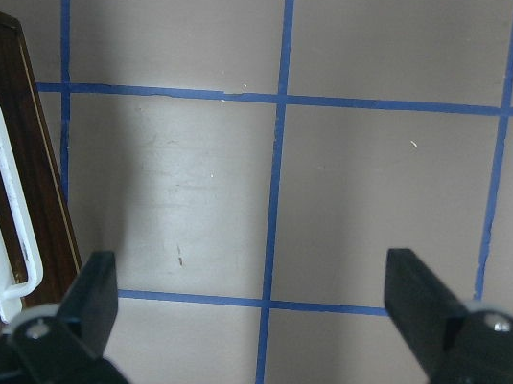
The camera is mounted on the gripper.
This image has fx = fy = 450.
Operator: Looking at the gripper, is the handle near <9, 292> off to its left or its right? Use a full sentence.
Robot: With respect to the fingers, the handle near <9, 292> is located on the left.
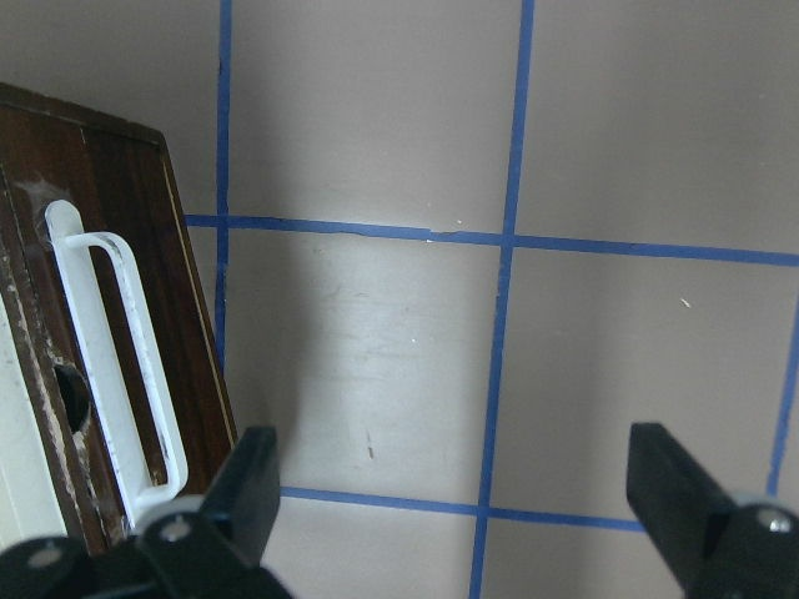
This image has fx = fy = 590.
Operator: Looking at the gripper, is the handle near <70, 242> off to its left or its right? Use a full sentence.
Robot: With respect to the fingers, the handle near <70, 242> is located on the left.
